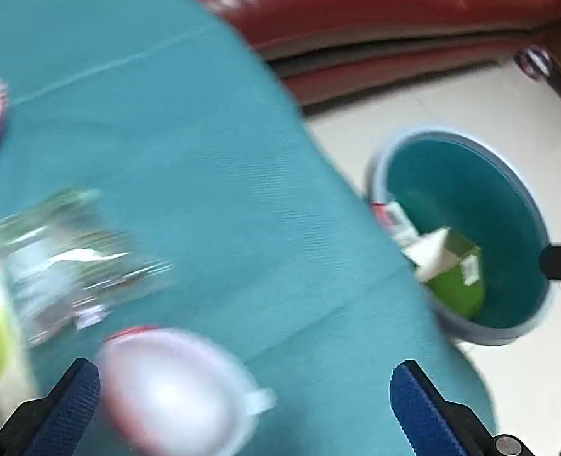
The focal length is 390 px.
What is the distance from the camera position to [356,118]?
1.000m

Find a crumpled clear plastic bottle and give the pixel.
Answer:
(64, 262)

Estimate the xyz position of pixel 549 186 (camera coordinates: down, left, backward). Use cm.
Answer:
(-16.1, -92.6, -109.1)

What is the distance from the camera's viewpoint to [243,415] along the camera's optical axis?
0.490 ft

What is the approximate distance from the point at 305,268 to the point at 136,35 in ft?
0.782

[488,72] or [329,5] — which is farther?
[488,72]

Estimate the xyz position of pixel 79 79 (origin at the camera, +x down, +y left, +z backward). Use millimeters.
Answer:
(-118, 150, -253)

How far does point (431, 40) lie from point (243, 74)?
2.624ft

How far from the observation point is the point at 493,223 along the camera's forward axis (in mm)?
423

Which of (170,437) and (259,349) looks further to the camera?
(259,349)

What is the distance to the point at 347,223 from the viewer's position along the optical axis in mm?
231

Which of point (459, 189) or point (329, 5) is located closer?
point (459, 189)

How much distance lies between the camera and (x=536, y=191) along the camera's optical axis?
1057 mm

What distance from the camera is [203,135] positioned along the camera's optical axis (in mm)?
240

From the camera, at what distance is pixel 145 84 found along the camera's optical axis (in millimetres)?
257

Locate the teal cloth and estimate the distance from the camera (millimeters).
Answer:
(160, 135), 237 millimeters

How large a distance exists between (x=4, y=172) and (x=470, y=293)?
469 millimetres

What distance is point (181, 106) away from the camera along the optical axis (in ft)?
0.820

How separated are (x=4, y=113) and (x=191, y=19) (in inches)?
6.79
